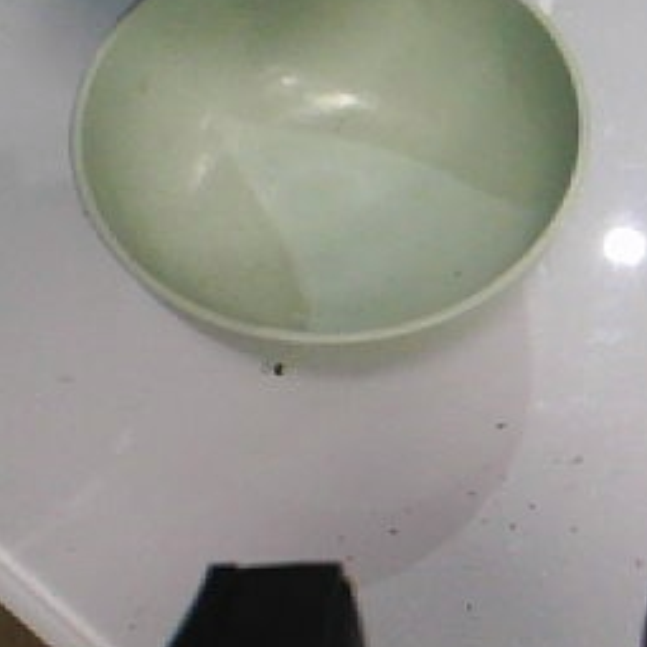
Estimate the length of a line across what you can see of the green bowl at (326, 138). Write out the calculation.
True size ≈ 12.8 cm
Edges: (74, 135), (579, 135)
Size in the image = 579 − 74 = 505 px
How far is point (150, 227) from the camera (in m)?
0.341
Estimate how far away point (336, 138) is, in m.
0.376
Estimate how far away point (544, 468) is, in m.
0.345
